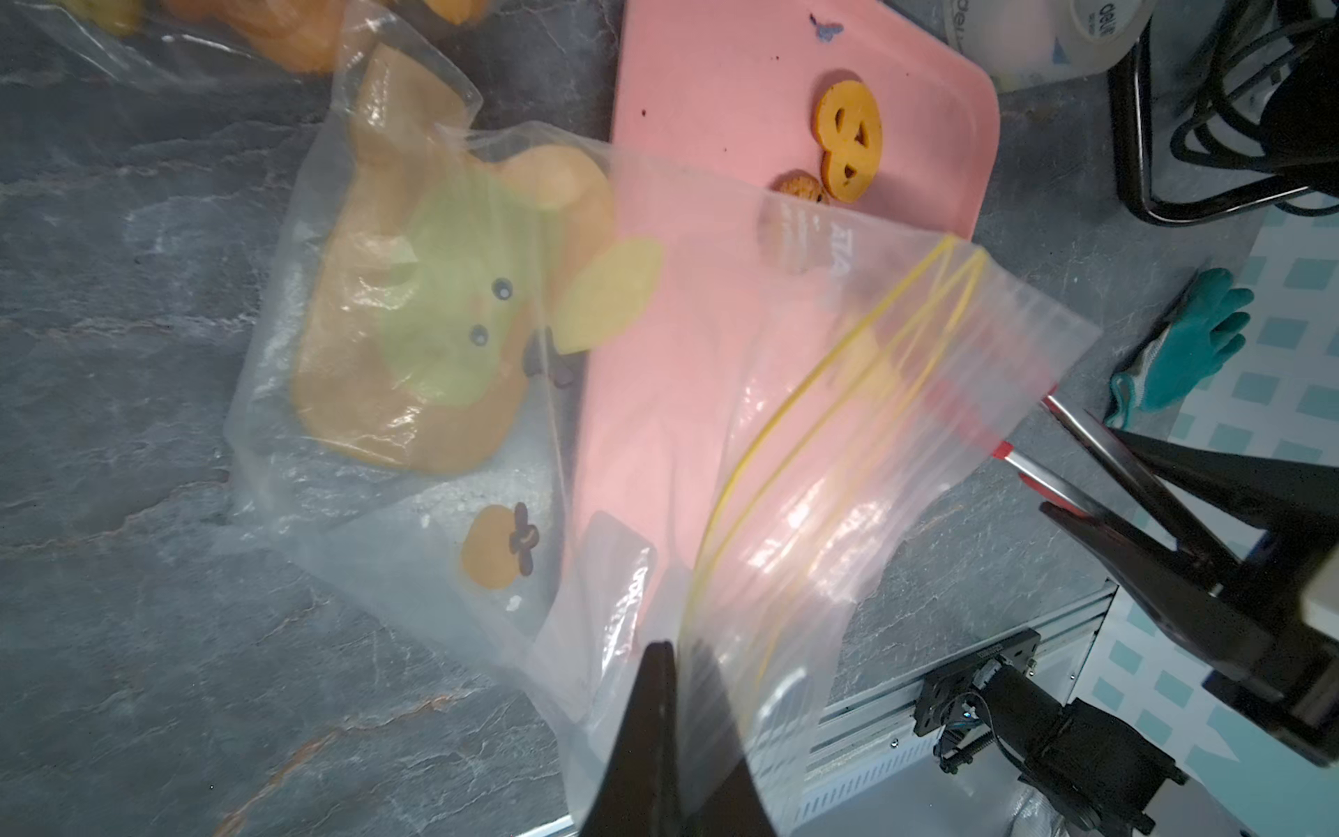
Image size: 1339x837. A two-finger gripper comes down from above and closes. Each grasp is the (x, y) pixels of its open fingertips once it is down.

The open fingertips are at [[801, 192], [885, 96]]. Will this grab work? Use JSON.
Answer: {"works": true}

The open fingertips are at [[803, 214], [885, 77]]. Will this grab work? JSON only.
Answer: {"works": true}

